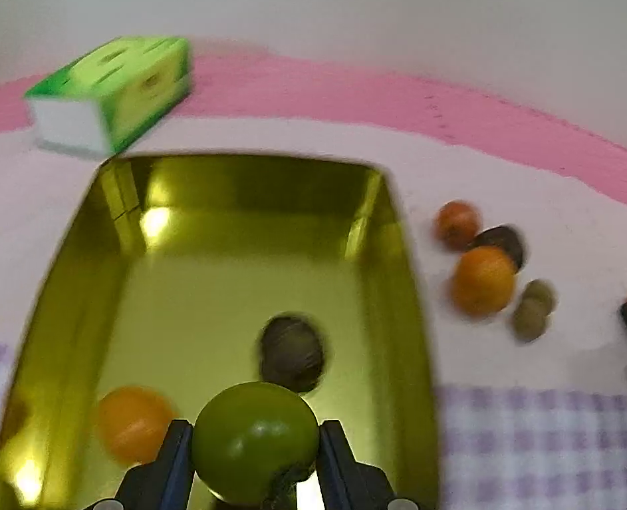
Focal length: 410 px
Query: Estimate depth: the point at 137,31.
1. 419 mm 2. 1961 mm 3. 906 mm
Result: 1. 419 mm
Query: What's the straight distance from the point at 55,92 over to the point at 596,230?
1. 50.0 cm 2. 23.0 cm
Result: 1. 50.0 cm
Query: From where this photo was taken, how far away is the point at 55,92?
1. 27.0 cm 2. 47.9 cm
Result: 1. 27.0 cm
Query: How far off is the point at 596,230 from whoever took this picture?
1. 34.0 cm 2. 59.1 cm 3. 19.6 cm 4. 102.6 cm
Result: 1. 34.0 cm
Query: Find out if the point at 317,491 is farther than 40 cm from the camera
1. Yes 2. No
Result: 2. No
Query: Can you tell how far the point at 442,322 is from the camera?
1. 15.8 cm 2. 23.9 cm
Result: 2. 23.9 cm
